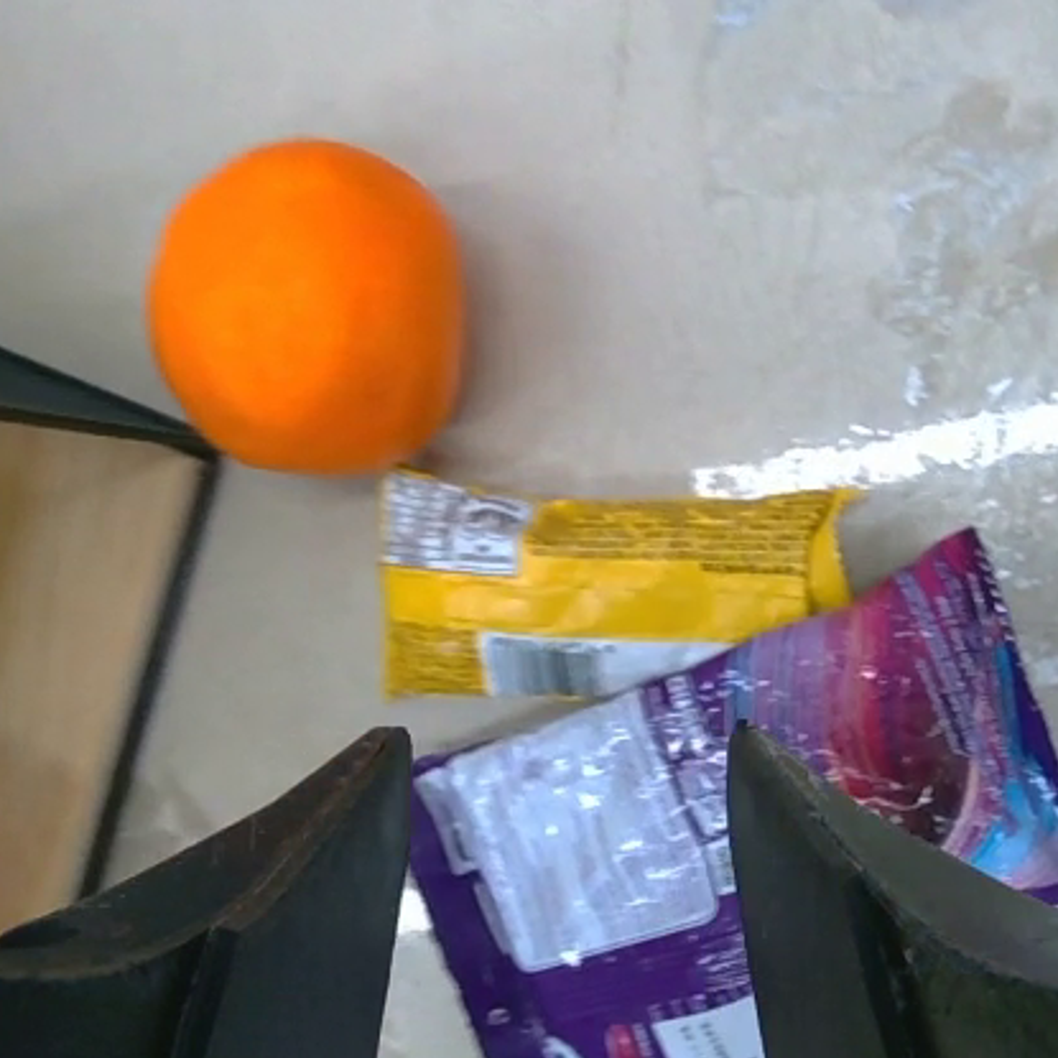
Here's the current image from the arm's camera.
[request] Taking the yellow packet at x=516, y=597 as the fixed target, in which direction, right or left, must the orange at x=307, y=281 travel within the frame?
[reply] right
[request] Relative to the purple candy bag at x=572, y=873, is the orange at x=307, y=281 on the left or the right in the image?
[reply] left
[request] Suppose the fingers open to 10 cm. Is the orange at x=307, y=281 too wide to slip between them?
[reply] no
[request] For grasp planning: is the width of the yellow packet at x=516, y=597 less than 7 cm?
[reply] yes
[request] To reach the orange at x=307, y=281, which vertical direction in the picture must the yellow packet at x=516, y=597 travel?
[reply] up
